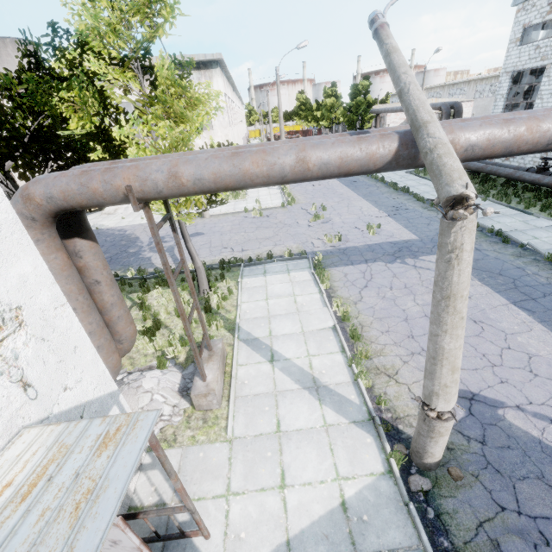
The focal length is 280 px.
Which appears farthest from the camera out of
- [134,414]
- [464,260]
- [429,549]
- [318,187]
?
[318,187]

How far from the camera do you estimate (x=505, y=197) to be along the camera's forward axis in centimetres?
1684

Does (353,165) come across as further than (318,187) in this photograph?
No

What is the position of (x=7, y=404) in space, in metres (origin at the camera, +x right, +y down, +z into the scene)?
(-2.97, 1.43, 3.05)

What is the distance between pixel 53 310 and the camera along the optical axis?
384 cm

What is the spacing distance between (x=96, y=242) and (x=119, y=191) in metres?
2.23

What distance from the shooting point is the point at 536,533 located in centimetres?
412

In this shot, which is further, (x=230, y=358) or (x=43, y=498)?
(x=230, y=358)

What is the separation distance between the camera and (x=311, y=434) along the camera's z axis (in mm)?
5742

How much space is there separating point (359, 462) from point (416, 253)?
9.42 meters

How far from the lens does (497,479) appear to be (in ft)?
15.6

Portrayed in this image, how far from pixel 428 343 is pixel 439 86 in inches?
3072

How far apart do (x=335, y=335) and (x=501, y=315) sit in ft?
16.4

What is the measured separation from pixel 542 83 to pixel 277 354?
26.7 meters

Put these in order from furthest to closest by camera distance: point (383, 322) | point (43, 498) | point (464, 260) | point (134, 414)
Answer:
point (383, 322) → point (464, 260) → point (134, 414) → point (43, 498)

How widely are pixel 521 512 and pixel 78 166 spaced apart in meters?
9.29

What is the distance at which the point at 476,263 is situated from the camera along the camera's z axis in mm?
10828

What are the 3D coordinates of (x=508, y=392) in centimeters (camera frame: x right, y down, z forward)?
(512, 257, 608)

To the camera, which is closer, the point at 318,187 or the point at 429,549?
the point at 429,549

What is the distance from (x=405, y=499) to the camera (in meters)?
4.52

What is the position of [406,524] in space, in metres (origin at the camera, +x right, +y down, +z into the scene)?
(2.06, 3.93, 4.36)

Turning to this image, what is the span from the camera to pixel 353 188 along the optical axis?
22.9 m

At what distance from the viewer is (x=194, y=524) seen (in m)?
4.64
